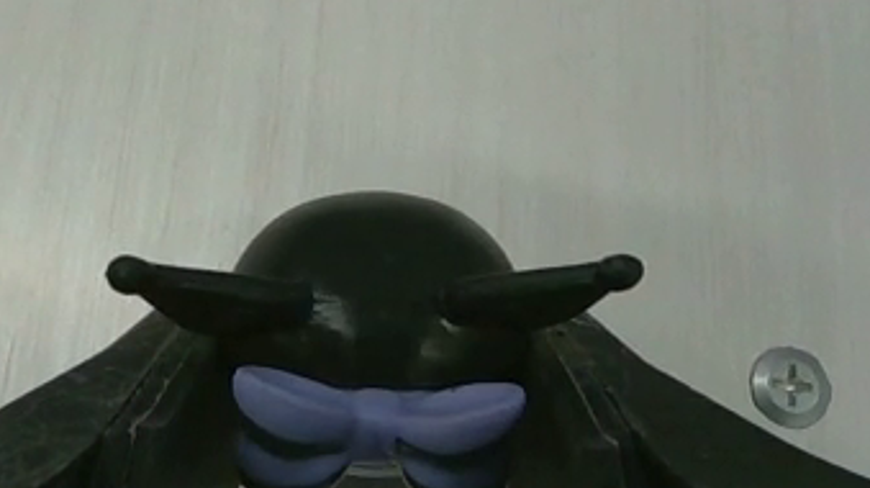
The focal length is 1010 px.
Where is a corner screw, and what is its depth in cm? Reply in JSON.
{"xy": [789, 383], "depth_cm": 14.7}
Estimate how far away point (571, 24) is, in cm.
16.7
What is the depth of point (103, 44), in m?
0.167
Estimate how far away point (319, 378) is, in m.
0.110
